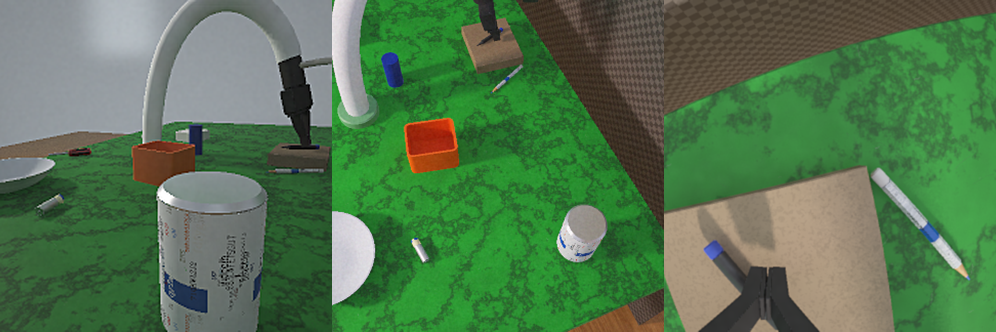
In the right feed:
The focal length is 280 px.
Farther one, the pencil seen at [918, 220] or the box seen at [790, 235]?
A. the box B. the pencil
B. the pencil

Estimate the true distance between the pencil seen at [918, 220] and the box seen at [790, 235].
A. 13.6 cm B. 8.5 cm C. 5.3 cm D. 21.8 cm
B. 8.5 cm

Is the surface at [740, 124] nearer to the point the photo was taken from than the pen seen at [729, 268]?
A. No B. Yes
A. No

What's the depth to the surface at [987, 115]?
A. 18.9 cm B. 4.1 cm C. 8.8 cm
A. 18.9 cm

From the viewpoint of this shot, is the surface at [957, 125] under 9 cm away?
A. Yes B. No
B. No

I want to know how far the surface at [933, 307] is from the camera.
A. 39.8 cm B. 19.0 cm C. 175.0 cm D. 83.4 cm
B. 19.0 cm

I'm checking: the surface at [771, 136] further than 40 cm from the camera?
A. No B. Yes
A. No

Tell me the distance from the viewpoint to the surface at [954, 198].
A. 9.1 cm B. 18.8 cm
B. 18.8 cm

